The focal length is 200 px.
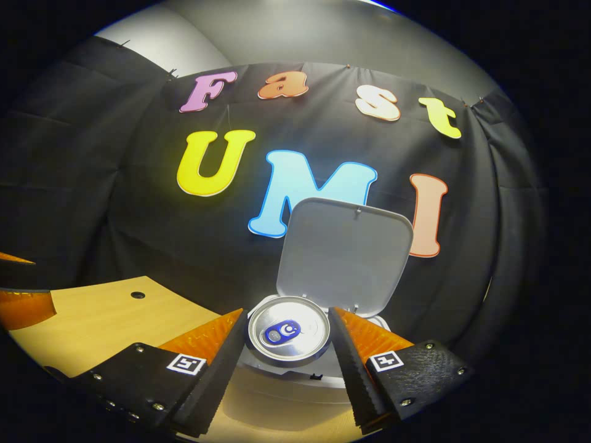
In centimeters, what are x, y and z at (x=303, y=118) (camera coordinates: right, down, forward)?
(3.0, -41.3, 60.3)

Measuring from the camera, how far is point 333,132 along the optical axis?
58.5cm

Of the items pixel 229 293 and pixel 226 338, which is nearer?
pixel 226 338

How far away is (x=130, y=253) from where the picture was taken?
0.617 metres

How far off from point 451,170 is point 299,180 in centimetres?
57.1

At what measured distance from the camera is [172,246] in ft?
1.973

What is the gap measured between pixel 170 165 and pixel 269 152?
1.304 feet

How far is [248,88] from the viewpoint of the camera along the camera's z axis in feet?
2.111

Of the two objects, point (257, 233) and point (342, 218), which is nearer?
point (342, 218)

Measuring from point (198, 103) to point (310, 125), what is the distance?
53.1cm

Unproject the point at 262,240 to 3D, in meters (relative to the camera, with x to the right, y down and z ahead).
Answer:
(-0.097, 0.065, 0.568)

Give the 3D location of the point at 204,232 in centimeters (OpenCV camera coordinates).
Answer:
(-29.7, 3.9, 59.1)

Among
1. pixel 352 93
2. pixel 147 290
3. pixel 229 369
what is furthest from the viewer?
pixel 352 93

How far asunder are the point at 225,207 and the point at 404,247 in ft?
1.697

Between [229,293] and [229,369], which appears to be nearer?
[229,369]

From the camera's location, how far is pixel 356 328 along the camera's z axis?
108mm

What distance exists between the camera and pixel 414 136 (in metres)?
0.556

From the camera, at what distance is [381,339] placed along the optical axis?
0.289 feet

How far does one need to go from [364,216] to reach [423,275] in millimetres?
450

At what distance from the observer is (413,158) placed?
1.792ft

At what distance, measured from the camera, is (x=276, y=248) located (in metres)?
0.562

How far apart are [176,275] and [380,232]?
0.682 metres

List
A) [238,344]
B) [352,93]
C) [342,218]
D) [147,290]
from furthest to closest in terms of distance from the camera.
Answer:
[352,93]
[147,290]
[342,218]
[238,344]
